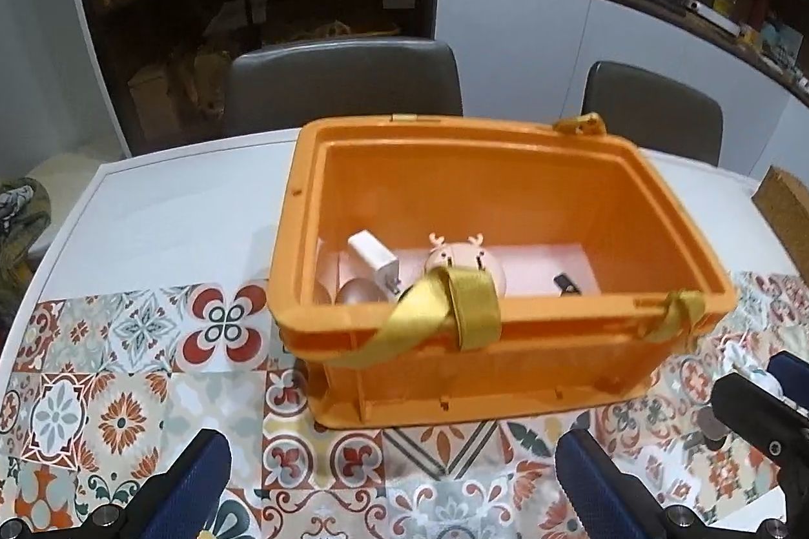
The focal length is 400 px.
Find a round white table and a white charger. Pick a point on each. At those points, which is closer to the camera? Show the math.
Round white table: pixel (153, 204), depth ≈ 44.4 cm
White charger: pixel (376, 259), depth ≈ 32.5 cm
Compare the depths: 32.5 < 44.4
Closer to the camera: white charger
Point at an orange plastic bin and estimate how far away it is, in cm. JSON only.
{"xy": [527, 372], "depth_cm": 25.7}
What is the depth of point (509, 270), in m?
0.368
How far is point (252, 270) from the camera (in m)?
0.379
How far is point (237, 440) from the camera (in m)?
0.283
